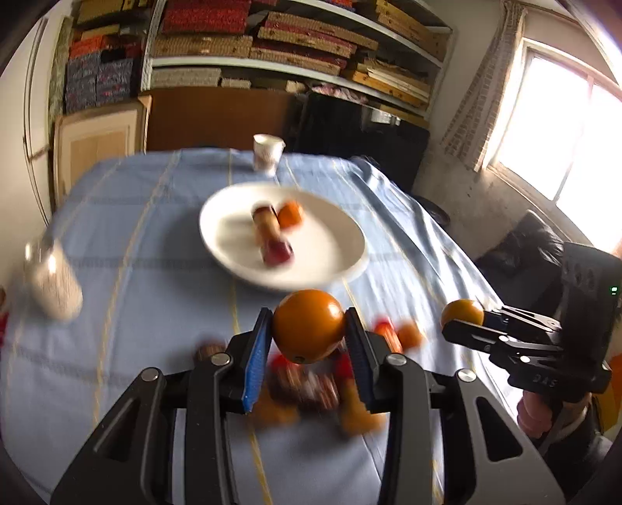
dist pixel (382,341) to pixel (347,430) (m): 0.142
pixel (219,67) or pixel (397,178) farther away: pixel (397,178)
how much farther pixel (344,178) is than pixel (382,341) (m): 0.570
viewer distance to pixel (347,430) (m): 0.166
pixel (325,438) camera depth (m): 0.175
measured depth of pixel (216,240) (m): 0.320
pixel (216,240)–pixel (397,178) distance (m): 1.600
